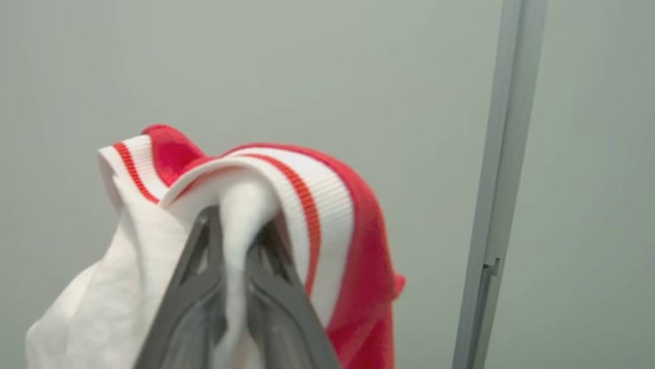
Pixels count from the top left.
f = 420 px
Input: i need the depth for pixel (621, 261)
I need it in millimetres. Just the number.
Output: 860
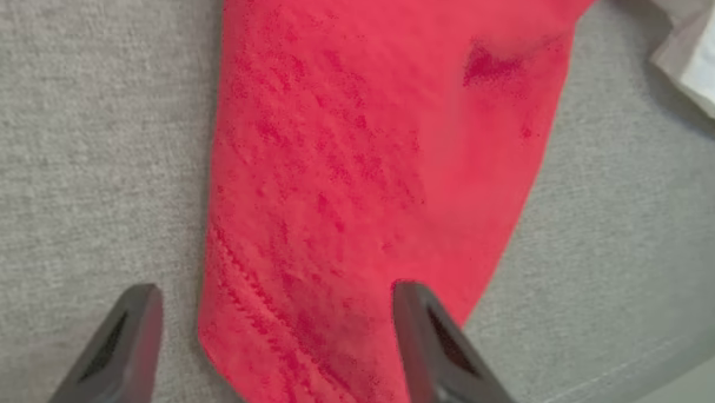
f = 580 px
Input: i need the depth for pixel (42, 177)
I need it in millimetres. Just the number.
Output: 123
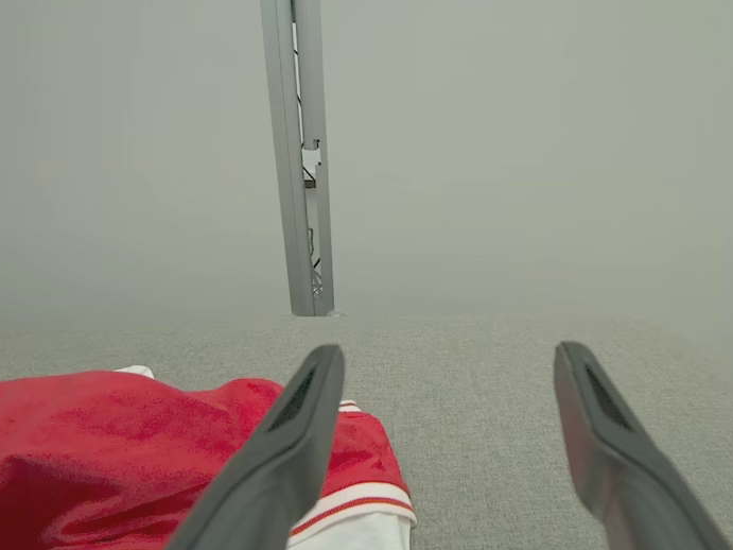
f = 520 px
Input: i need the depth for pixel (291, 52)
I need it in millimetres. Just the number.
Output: 734
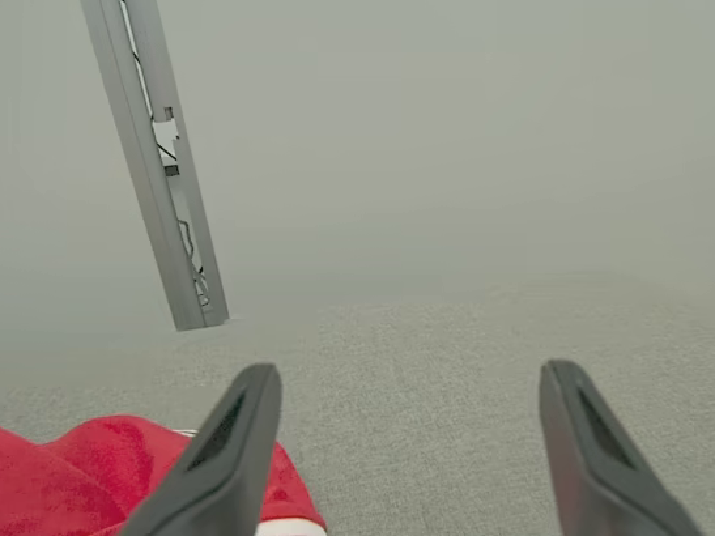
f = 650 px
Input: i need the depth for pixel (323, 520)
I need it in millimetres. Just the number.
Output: 273
